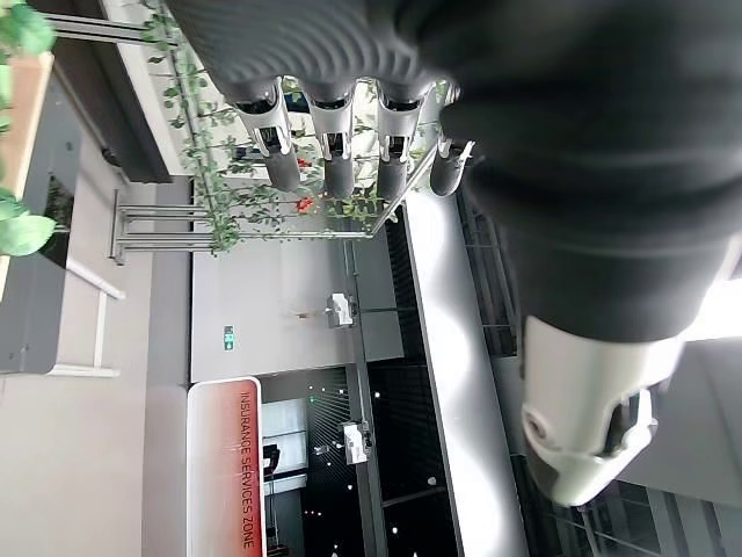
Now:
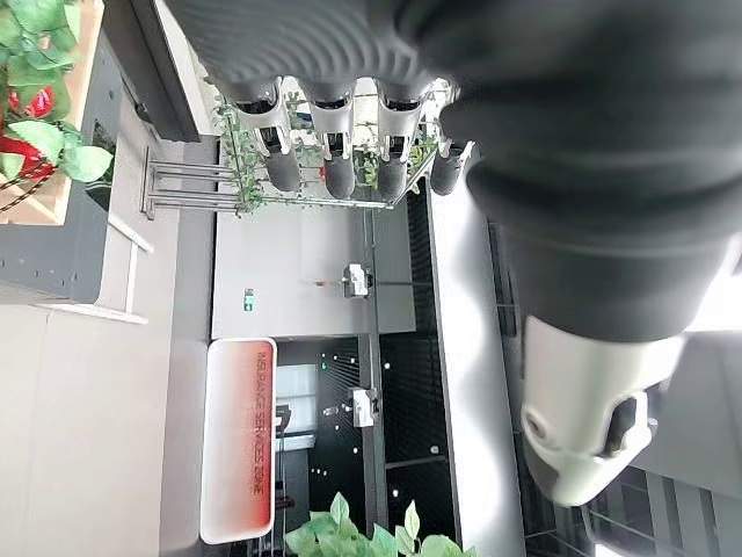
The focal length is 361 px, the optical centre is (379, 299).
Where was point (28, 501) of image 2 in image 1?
out of view
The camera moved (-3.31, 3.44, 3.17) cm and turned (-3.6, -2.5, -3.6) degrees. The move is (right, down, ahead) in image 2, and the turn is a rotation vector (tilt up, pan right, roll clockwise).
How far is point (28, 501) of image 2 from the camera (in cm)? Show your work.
Same point in image 1: out of view, so can't triangulate
Depth ~ 114.1 cm
